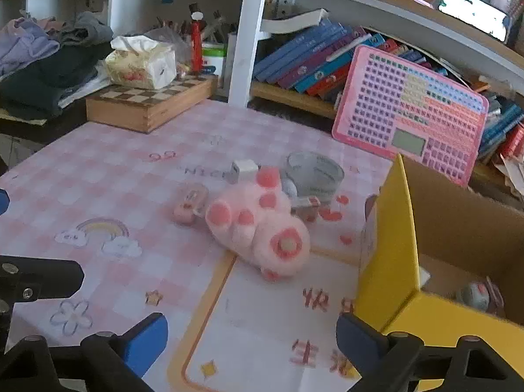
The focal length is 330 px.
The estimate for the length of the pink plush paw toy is 0.101 m.
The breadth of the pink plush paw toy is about 0.068 m.
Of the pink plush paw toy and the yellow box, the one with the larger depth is the yellow box.
